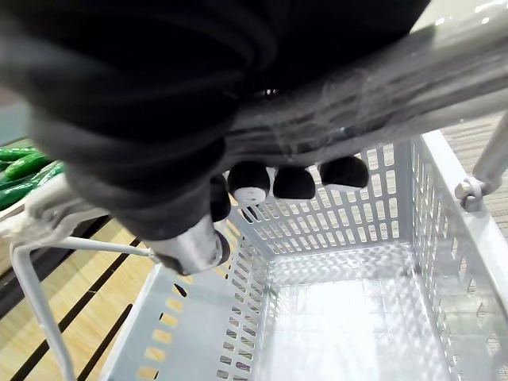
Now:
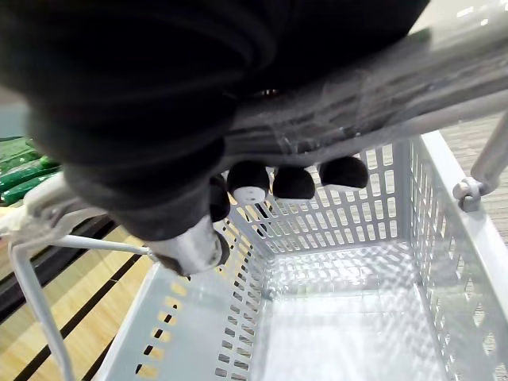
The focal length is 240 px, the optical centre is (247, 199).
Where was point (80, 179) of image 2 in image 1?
on the gripper
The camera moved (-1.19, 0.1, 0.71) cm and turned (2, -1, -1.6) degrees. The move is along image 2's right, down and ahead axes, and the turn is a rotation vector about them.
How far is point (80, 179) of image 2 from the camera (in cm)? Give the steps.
Match in image 1: it moves with the camera, so can't triangulate
Depth ~ 5.9 cm
